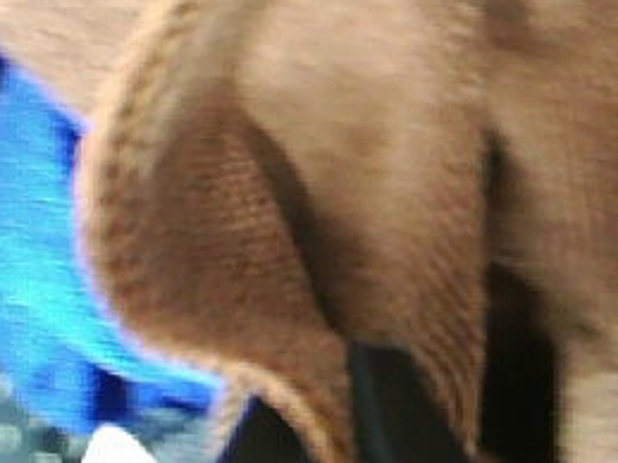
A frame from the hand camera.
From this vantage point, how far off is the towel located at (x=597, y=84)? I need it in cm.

13.2 centimetres.

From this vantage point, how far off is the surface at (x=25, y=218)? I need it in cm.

19.9 centimetres.

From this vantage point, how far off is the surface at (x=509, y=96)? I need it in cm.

13.1 centimetres.

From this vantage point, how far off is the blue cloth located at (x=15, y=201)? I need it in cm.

20.0 centimetres.

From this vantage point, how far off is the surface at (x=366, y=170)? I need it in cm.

12.9 centimetres.

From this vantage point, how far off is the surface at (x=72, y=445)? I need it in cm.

24.6 centimetres.

